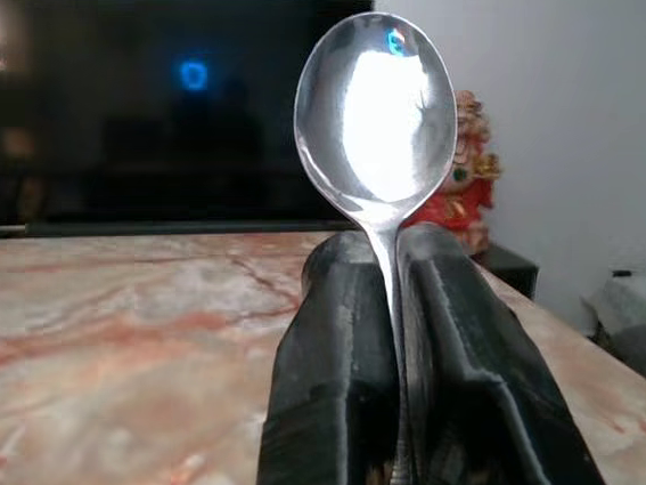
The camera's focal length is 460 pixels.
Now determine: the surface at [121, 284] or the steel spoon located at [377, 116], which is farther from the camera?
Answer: The surface at [121, 284].
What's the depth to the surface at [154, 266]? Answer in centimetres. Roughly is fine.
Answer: 70 cm.
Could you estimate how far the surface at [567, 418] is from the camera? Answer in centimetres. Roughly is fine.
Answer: 7 cm.
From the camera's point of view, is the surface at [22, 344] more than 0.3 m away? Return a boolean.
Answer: True
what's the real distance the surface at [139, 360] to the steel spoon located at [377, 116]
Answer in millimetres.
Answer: 399 mm.
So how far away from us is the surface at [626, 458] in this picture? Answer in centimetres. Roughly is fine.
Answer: 32 cm.
